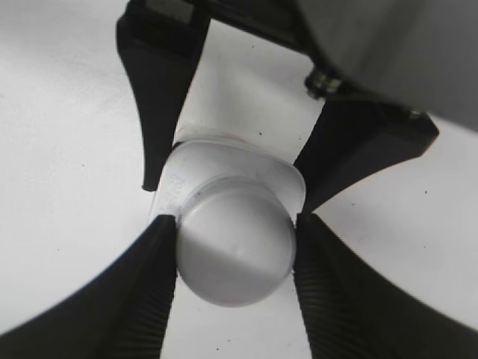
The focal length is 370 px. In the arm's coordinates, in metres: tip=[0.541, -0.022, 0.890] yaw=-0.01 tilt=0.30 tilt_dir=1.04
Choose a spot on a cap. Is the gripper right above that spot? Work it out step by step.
Cap: pixel (235, 247)
Where the gripper would land: (237, 242)
Offset right in the picture ≈ -0.001 m
Offset up in the picture ≈ 0.000 m
Picture right, in the arm's axes = (cos(yaw), sin(yaw)) = (cos(-0.01), sin(-0.01)) = (1.000, -0.010)
Picture up, in the arm's axes = (-sin(yaw), cos(yaw)) = (0.010, 1.000)
Move = offset right · picture right + offset up · picture up = -0.001 · (1.000, -0.010) + 0.000 · (0.010, 1.000) = (-0.001, 0.000) m
Target = tip + move = (0.541, -0.022) + (-0.001, 0.000) = (0.540, -0.022) m
Length of the move = √((-0.001)² + 0.000²) = 0.001 m
Lined up (within 0.02 m)? 0.001 < 0.02, so yes
